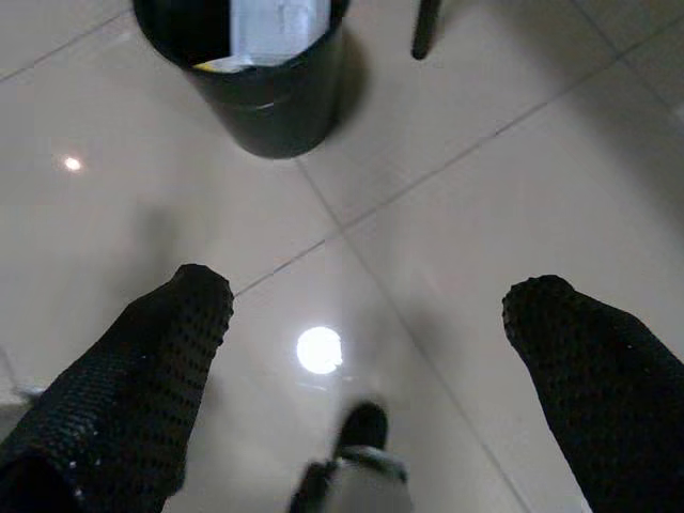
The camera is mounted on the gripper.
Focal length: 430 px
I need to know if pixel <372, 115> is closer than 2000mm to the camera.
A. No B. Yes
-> B
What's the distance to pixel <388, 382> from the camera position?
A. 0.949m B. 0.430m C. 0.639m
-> C
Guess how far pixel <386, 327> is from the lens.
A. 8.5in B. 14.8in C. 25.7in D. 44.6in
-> C
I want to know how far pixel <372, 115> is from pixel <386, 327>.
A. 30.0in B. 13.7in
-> B
